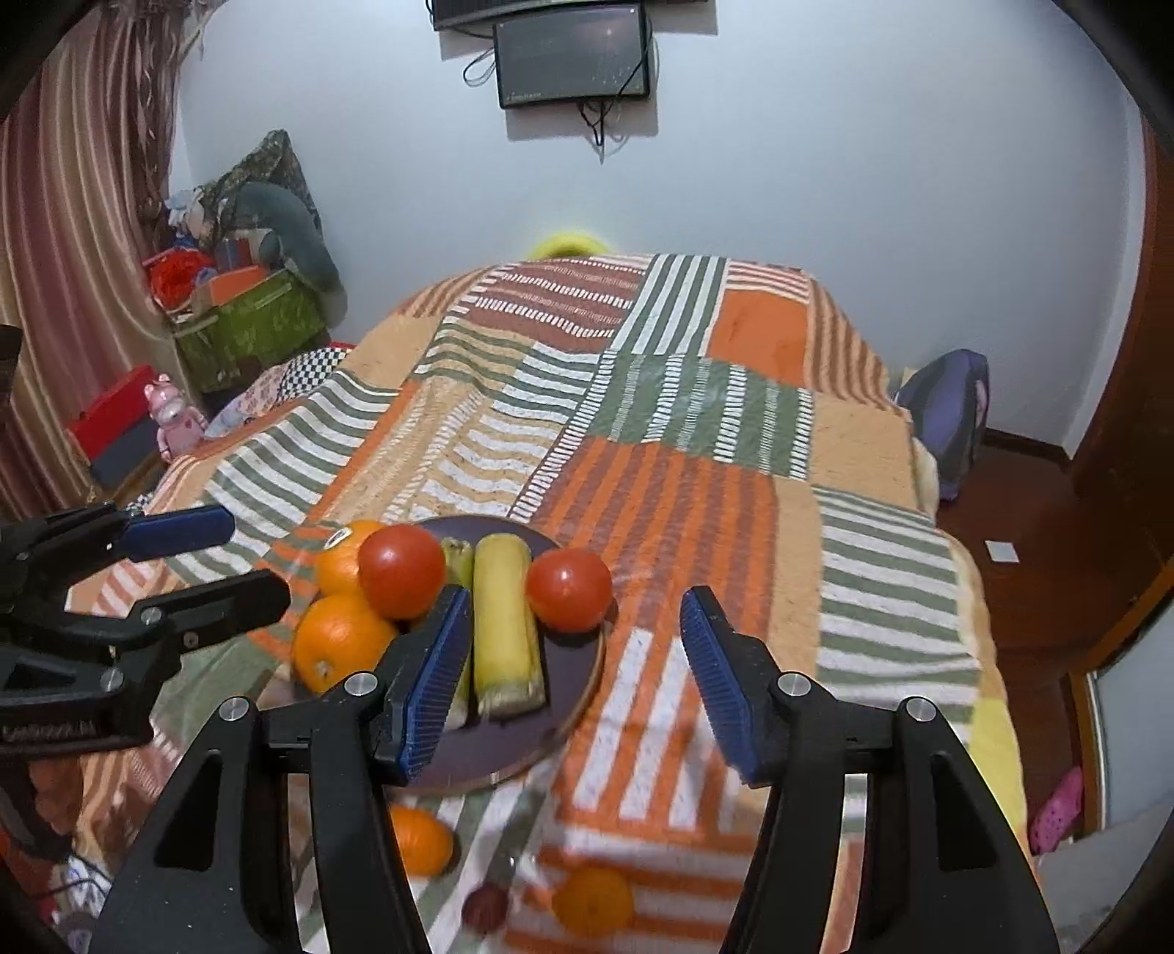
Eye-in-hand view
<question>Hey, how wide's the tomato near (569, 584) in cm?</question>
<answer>roughly 4.4cm</answer>
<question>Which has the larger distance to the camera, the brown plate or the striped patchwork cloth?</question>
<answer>The striped patchwork cloth is the farther one.</answer>
